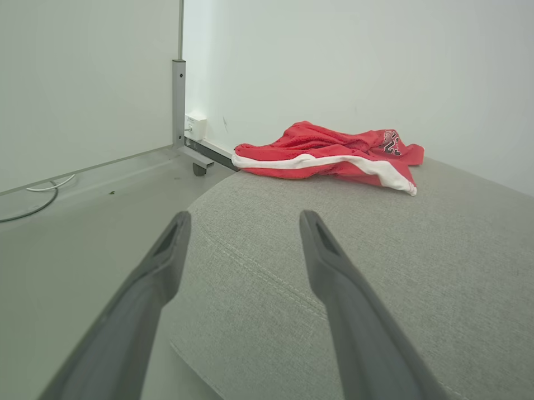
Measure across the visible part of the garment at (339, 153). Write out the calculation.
True size ~ 25.4 cm
Edges: (268, 144), (419, 164)
Apparent size = sqrt((419 - 268)**2 + (164 - 144)**2) = 152 px
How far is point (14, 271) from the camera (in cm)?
56.0
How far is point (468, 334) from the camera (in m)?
0.21
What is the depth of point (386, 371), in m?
0.06
